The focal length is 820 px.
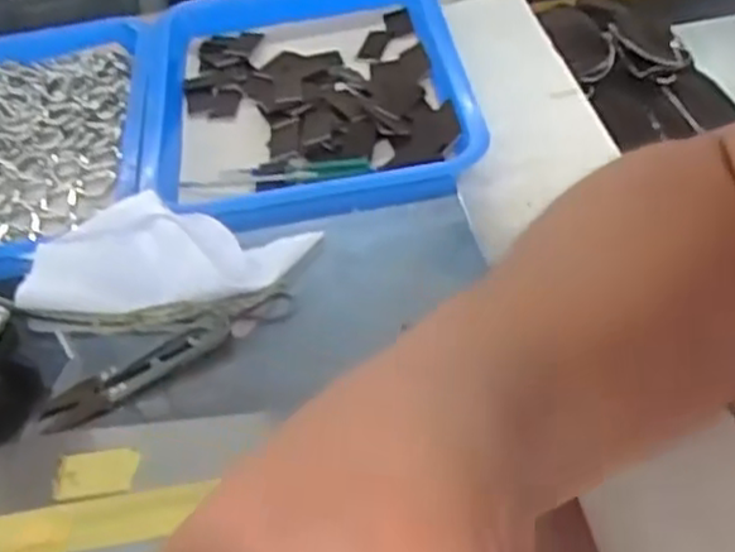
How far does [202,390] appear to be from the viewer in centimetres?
40.8

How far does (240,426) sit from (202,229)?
124 millimetres

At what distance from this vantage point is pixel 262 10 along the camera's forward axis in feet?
2.26

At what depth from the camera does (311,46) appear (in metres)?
0.68

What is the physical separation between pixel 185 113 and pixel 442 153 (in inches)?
7.88

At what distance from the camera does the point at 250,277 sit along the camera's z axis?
450mm

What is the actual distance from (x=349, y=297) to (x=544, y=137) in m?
0.20

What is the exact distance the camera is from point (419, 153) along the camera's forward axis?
0.56m

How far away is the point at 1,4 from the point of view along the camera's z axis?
2.43 meters

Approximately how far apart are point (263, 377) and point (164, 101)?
0.964ft

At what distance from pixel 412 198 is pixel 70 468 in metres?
0.25

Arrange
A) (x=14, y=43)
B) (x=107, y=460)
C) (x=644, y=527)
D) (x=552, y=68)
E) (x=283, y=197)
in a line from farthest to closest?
(x=14, y=43), (x=552, y=68), (x=283, y=197), (x=107, y=460), (x=644, y=527)

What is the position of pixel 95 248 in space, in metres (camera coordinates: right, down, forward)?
(-0.156, -0.016, 0.470)

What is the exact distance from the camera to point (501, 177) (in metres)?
0.54

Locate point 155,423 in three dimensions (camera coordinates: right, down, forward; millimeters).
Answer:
(-104, 73, 397)

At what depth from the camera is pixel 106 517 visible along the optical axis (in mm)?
362

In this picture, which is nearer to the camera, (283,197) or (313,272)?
(313,272)

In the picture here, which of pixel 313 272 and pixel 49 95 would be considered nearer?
pixel 313 272

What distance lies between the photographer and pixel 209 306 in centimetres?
44.2

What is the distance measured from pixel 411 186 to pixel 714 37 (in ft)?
2.42

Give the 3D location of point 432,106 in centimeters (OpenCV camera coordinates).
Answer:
(4.5, -11.7, 59.2)

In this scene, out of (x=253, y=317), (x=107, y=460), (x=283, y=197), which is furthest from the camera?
(x=283, y=197)

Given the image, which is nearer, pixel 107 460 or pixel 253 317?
pixel 107 460
